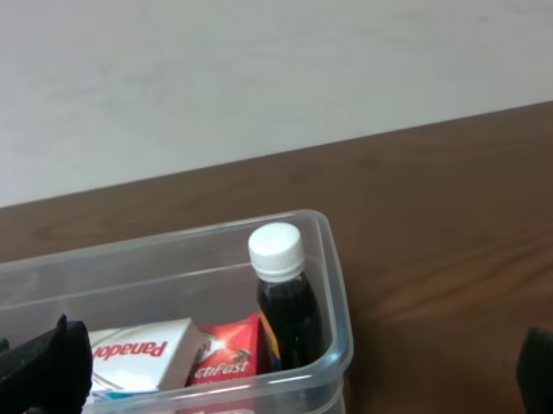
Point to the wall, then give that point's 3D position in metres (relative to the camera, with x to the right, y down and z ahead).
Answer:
[283,71], at (0.010, -0.177, 0.560)

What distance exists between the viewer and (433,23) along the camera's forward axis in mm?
527

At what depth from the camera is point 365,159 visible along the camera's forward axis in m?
0.53

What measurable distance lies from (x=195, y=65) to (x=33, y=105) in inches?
8.87

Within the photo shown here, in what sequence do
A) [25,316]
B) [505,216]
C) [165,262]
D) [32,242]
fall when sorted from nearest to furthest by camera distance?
1. [165,262]
2. [25,316]
3. [505,216]
4. [32,242]

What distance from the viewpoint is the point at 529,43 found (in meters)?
0.54

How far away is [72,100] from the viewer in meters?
0.59

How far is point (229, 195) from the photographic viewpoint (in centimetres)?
51.8

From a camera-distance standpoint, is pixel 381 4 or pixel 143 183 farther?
pixel 143 183

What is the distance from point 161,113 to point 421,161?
345mm

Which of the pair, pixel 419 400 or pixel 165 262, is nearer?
pixel 419 400

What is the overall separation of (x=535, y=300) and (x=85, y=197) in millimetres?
531

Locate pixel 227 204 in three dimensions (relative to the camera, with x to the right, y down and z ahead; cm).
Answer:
(-5.5, -0.3, 50.0)

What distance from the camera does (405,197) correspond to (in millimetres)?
439

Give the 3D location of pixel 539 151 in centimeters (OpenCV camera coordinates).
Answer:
(29.7, -6.3, 46.7)

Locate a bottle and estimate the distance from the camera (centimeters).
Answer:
(284, 309), 22.9 centimeters

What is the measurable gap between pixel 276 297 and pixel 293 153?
0.38 meters

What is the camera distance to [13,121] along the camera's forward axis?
603 mm

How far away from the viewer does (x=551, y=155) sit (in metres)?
0.45
